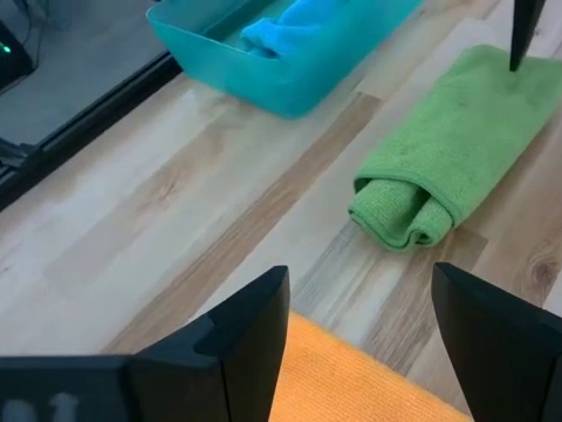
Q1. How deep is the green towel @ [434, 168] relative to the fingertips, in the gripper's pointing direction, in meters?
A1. about 0.136 m

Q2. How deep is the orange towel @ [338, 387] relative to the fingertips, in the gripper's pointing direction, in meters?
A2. about 0.062 m

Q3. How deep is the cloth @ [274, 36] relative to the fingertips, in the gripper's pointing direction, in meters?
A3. about 0.249 m

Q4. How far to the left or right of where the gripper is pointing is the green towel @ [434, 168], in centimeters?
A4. right: 5.9 cm

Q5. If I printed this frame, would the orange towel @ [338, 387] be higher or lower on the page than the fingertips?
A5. lower

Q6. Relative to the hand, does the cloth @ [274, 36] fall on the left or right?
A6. left

